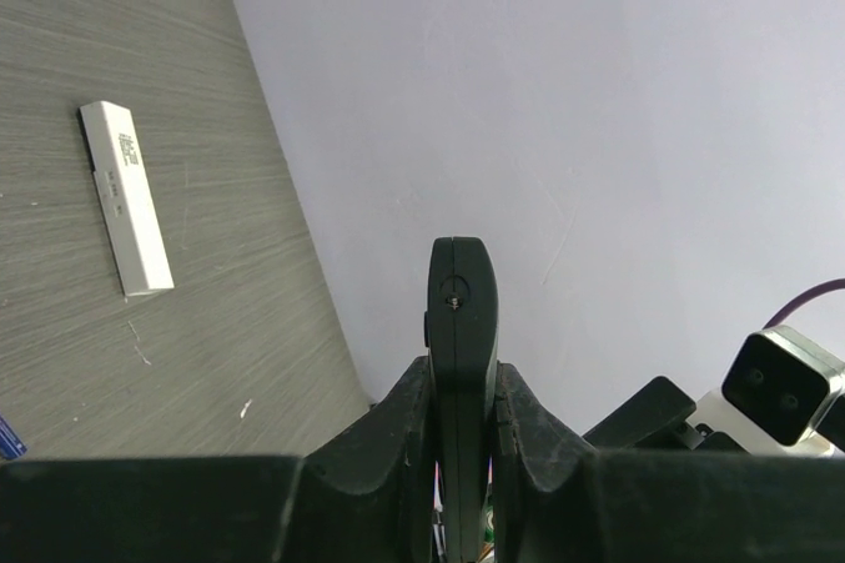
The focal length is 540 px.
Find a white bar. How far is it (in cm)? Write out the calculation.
Position in the image: (122, 187)
Edges: (102, 102), (149, 293)
Span in pixels = sqrt((149 - 102)^2 + (293 - 102)^2) = 197 px
Physical span: about 15.3 cm
Distance = focal length * physical span / span in pixels = 540 * 15.3 / 197 = 41.9 cm
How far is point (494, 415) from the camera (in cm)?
10.4
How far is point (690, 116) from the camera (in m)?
0.731
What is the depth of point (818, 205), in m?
0.745
